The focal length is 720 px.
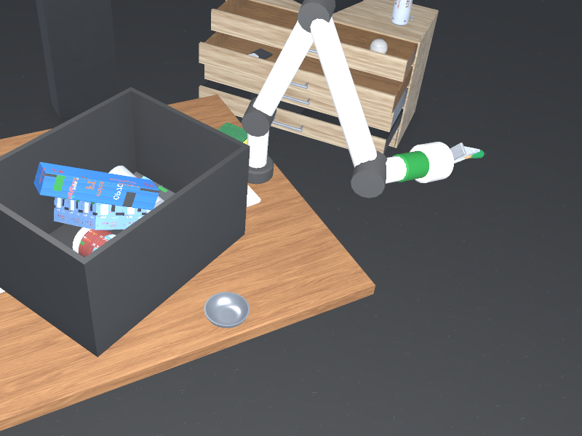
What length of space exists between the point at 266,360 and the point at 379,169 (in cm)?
102.6

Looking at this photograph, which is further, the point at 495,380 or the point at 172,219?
the point at 495,380

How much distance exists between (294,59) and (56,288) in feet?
2.011

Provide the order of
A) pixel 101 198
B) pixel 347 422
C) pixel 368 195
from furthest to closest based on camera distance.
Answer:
pixel 347 422
pixel 368 195
pixel 101 198

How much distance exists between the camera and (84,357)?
1202mm

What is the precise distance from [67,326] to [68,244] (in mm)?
230

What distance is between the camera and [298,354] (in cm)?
215.4

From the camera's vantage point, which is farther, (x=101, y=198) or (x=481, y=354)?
(x=481, y=354)

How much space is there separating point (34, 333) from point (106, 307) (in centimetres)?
16.7

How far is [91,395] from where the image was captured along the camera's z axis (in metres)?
1.175

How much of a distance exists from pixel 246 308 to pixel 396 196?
1.568 m

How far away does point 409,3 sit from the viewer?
2.724 meters

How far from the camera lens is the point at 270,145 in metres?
2.944

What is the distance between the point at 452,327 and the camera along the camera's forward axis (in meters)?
2.287

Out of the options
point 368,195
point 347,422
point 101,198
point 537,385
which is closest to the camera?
point 101,198

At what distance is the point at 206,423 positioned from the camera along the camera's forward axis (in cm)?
195.1

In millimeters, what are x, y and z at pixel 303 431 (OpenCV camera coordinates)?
(35, 581, 1958)

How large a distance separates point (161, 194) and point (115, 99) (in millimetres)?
206

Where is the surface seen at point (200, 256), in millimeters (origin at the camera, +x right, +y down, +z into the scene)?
(-170, 73, 1349)

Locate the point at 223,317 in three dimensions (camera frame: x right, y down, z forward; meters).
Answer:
(-0.121, 0.178, 1.290)

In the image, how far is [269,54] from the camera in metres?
2.894

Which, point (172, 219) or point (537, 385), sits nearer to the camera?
point (172, 219)

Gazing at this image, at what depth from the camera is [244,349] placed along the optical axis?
2.149 metres
